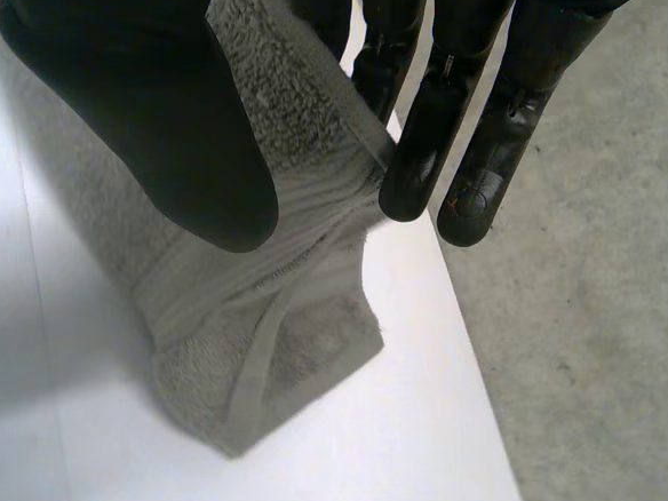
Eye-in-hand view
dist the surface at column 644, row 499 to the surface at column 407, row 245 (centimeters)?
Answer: about 39.9 centimeters
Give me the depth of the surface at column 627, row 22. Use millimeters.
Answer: about 531 millimeters
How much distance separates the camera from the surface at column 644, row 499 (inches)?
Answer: about 20.9 inches
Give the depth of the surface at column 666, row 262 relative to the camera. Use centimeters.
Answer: about 51.5 centimeters
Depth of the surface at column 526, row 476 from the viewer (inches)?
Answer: about 23.7 inches
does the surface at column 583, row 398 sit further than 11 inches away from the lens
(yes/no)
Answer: yes
